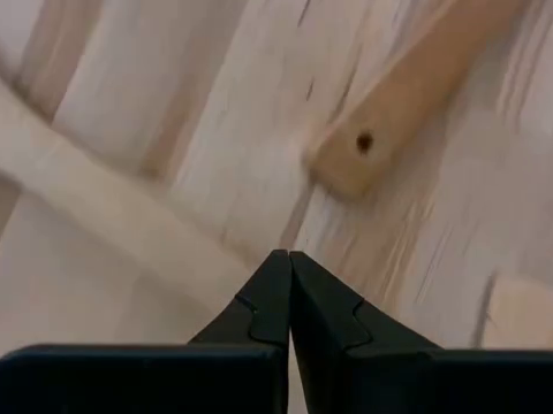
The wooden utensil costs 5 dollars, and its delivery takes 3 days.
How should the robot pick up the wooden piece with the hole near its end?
Open the fingers and grip it gently across its narrow sides.

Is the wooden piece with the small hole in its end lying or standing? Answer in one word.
Lying

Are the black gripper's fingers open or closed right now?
closed

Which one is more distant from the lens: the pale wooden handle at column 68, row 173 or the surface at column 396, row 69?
The more distant is the surface at column 396, row 69.

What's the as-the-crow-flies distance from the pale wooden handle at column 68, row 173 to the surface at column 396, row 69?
~11.7 cm

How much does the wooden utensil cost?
5 dollars

